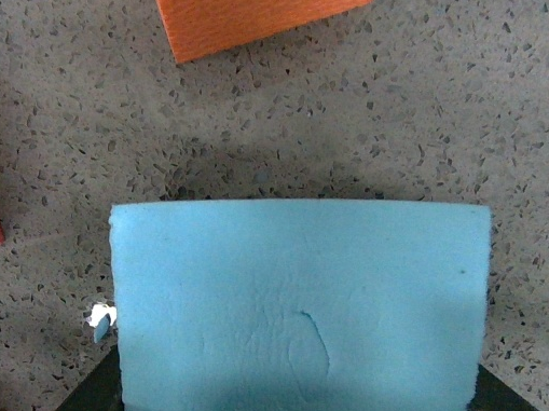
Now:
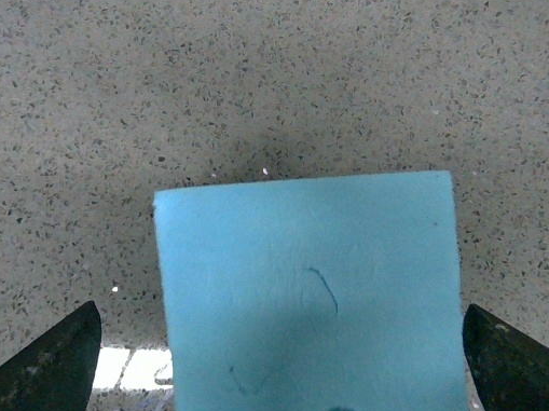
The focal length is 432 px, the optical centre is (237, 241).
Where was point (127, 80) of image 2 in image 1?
out of view
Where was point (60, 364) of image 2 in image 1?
on the gripper
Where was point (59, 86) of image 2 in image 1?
out of view
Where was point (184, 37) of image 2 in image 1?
out of view
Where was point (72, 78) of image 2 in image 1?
out of view
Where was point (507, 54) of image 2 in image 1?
out of view
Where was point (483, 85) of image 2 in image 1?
out of view
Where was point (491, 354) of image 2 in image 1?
on the gripper
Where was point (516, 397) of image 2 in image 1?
on the gripper
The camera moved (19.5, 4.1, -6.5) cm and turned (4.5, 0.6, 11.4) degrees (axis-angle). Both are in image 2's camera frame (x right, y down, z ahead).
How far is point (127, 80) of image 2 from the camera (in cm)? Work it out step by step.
In image 1: out of view, so can't triangulate
Depth by eye ≈ 20.0 cm
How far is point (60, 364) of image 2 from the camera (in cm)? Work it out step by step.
In image 1: it moves with the camera, so can't triangulate
Depth by eye ≈ 8.0 cm
